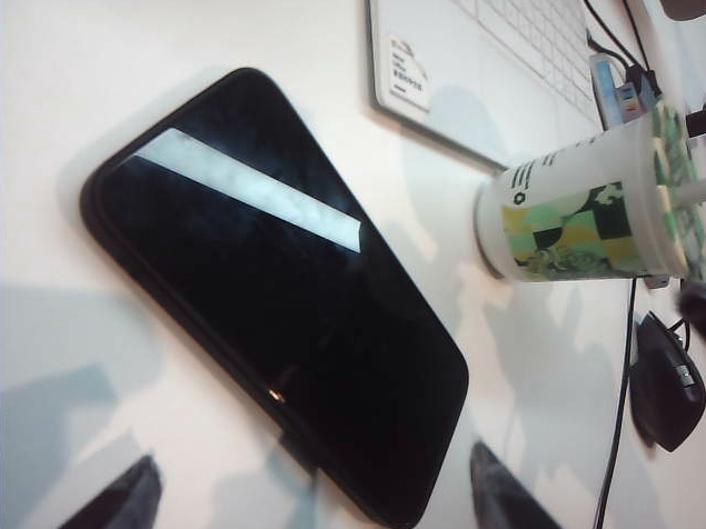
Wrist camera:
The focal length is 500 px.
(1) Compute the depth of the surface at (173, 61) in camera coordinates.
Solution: The depth is 15.4 cm.
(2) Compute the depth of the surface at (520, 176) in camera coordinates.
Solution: The depth is 25.9 cm.
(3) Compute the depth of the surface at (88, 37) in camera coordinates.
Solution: The depth is 13.6 cm.
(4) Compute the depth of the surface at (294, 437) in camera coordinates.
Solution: The depth is 16.0 cm.
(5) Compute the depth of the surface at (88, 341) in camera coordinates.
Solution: The depth is 12.6 cm.
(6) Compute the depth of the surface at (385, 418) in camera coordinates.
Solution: The depth is 18.5 cm.
